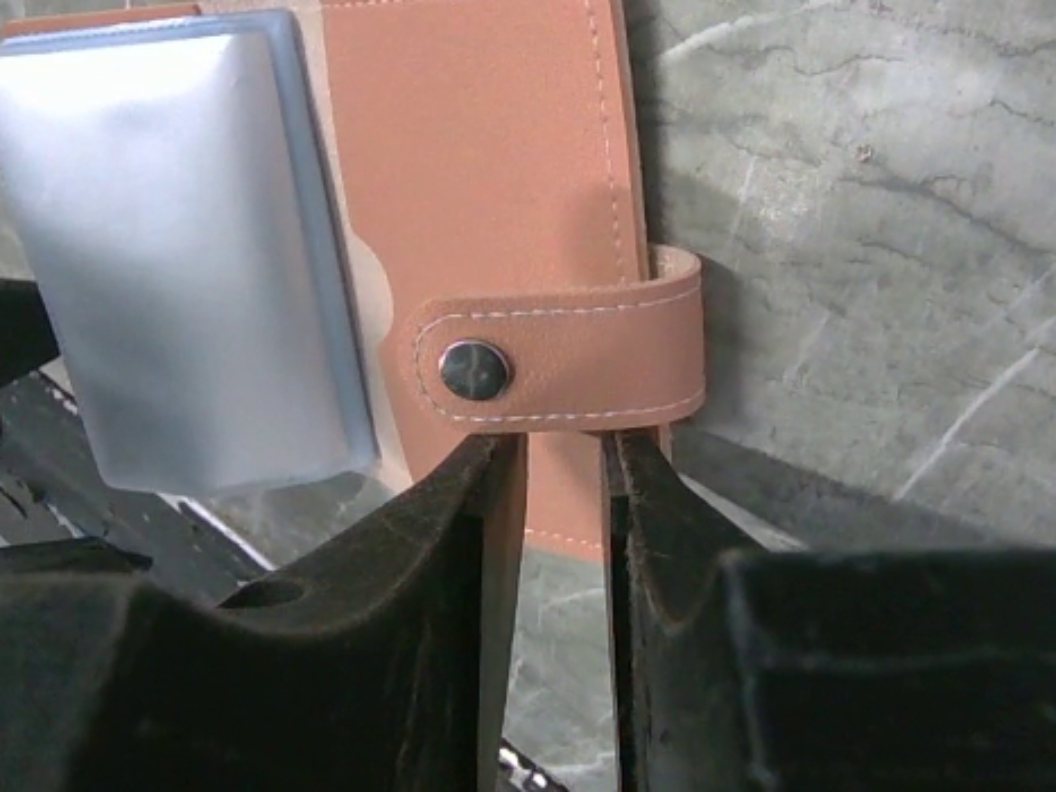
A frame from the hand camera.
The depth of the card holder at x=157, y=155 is 6.5 inches.
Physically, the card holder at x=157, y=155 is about 3.8 inches in length.
